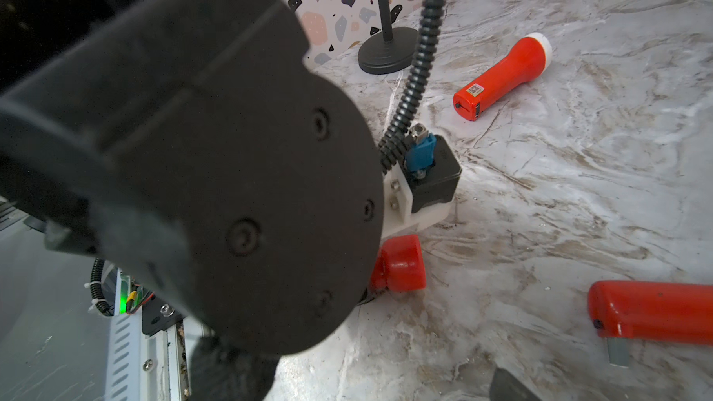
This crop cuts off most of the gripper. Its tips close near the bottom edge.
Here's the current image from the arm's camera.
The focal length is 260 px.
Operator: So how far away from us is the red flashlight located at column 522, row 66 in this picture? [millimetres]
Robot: 320 millimetres
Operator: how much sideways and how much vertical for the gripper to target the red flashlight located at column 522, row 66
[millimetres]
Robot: 193 millimetres to the right, 115 millimetres up
